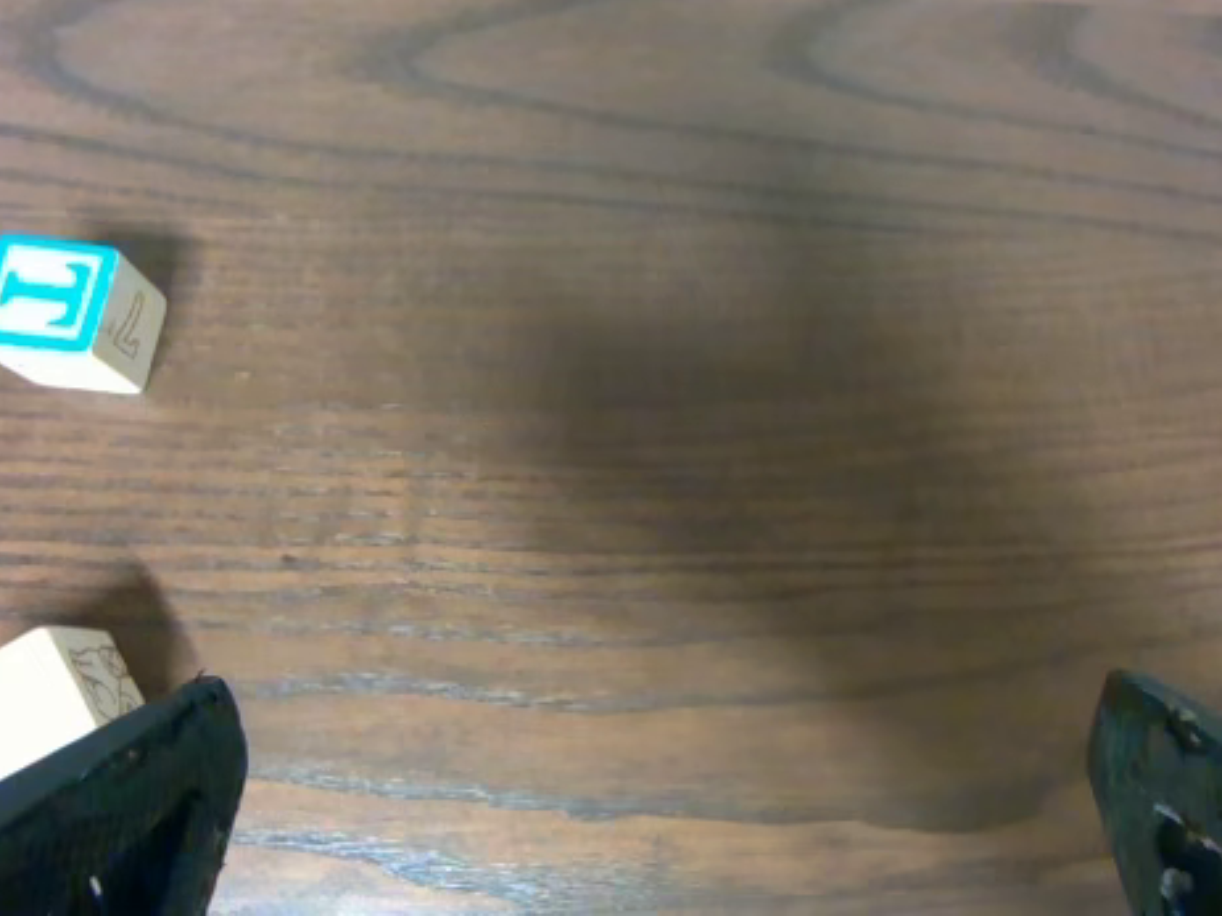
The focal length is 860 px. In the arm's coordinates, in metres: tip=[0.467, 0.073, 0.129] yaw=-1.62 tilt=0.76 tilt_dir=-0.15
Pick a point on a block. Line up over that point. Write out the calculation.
Block: pixel (67, 307)
Going straight down, the gripper lands at: (598, 739)
Error right in the picture ≈ -0.136 m
Error up in the picture ≈ 0.099 m
Picture right, in the arm's axes = (cos(yaw), sin(yaw)) = (cos(-1.62), sin(-1.62)) = (-0.049, -0.999)
Picture up, in the arm's axes = (-sin(yaw), cos(yaw)) = (0.999, -0.049)
Move = error right · picture right + error up · picture up = -0.136 · (-0.049, -0.999) + 0.099 · (0.999, -0.049) = (0.106, 0.131) m
Goal = tip + move = (0.467, 0.073) + (0.106, 0.131) = (0.573, 0.204) m
Length of the move = √(0.106² + 0.131²) = 0.169 m
Lined up already (within 0.02 m)? 0.169 ≥ 0.02, so no
